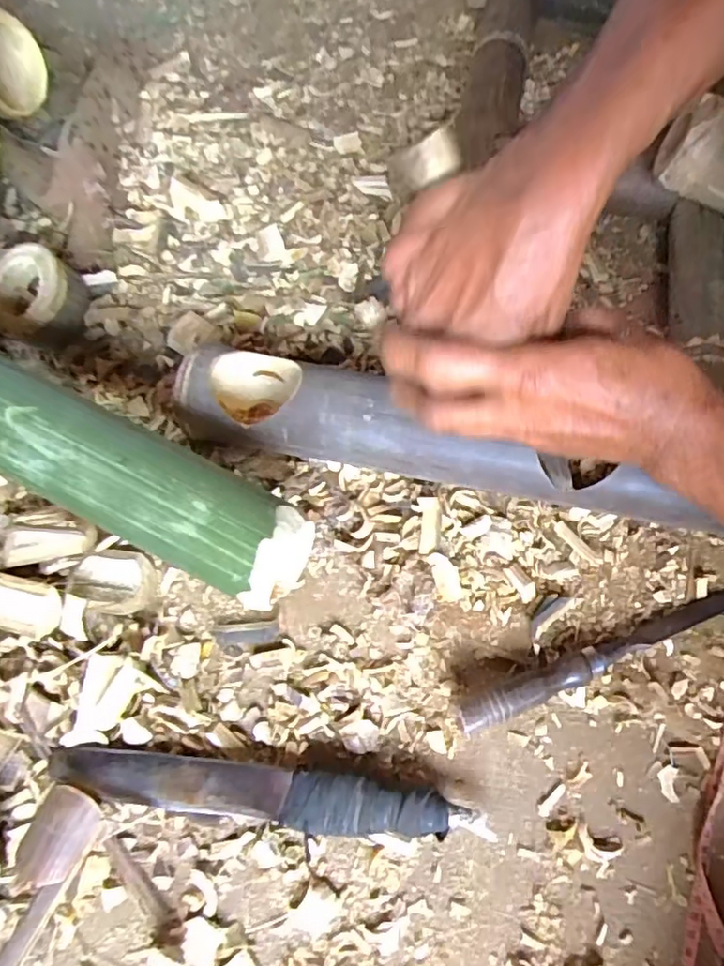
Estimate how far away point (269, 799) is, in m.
0.378
